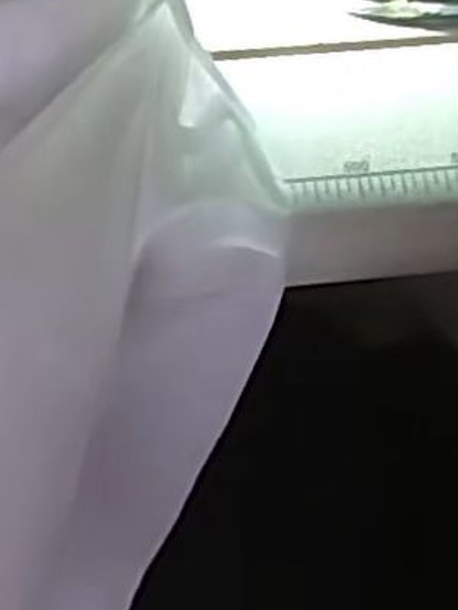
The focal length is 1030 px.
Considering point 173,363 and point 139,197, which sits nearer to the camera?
point 139,197

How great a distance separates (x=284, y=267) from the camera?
1.554ft

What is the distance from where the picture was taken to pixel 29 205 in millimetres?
395

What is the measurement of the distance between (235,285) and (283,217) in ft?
0.129

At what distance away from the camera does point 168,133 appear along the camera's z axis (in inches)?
17.89

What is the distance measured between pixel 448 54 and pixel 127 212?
0.628ft

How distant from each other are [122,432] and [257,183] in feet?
0.456

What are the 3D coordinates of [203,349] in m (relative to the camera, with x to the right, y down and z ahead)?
(-0.012, 0.021, 0.487)

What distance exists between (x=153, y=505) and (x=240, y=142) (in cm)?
18.3

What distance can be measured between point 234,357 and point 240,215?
7.5 cm

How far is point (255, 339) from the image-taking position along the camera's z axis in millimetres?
483

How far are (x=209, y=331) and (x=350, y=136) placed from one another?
113mm

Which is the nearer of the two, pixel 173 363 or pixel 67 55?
pixel 67 55

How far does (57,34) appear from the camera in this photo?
44.0cm

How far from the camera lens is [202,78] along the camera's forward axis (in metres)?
0.462

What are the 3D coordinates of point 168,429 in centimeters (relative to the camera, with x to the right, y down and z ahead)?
(-2.9, 6.0, 50.0)

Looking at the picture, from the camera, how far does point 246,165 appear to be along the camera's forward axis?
0.457m

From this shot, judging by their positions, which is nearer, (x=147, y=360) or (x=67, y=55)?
(x=67, y=55)

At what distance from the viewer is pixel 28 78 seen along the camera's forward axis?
0.422 meters

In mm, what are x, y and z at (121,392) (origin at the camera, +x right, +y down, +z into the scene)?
(-52, 42, 494)

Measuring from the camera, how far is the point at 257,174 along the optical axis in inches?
17.99
